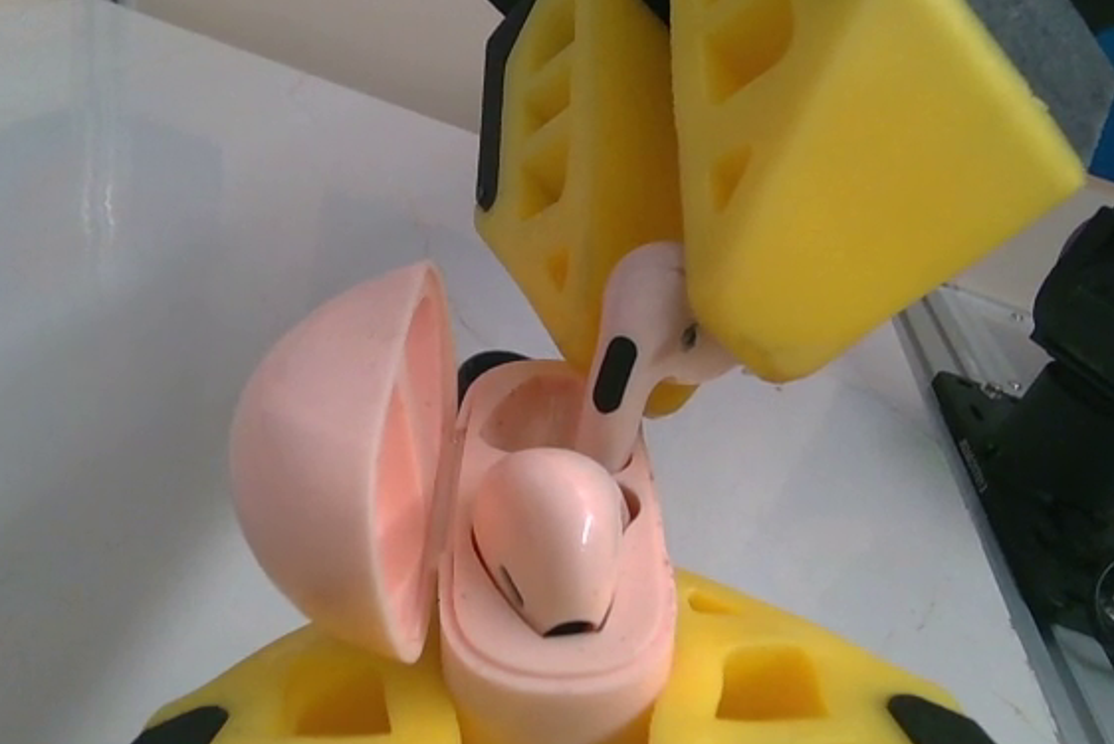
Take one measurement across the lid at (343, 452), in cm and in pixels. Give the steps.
True span ≈ 1.9 cm
Edge pixels: (230, 440), (439, 464)
Apparent span = √((439 - 230)² + (464 - 440)²) = 210 px
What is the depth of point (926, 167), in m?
0.070
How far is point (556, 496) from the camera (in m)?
0.062
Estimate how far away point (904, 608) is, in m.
0.311
